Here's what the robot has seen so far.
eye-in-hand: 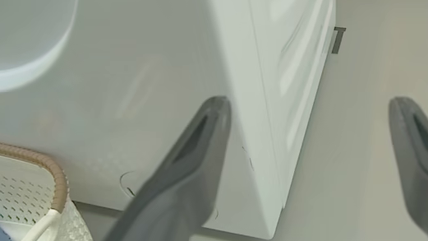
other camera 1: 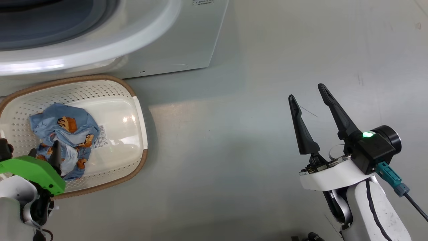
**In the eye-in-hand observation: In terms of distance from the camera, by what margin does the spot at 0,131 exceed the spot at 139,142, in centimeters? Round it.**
7 centimeters

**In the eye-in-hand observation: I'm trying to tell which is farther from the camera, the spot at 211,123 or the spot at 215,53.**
the spot at 215,53

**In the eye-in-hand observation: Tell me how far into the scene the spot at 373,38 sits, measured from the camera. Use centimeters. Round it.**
72 centimeters

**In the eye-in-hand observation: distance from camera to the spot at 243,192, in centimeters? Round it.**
40 centimeters

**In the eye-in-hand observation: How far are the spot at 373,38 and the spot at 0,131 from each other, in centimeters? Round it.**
60 centimeters

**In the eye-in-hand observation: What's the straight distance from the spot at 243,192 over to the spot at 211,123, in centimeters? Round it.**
31 centimeters

